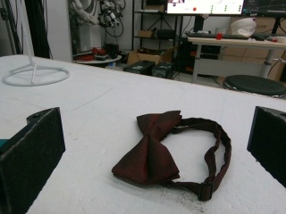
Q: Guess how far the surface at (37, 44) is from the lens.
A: 46.2 inches
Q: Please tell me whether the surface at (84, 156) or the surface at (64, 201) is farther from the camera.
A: the surface at (84, 156)
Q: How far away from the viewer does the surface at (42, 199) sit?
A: 5.9 inches
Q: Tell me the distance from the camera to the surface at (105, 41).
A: 132.6 inches
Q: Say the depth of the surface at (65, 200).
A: 5.9 inches
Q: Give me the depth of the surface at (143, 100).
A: 13.1 inches
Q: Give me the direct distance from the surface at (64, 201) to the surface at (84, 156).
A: 2.1 inches
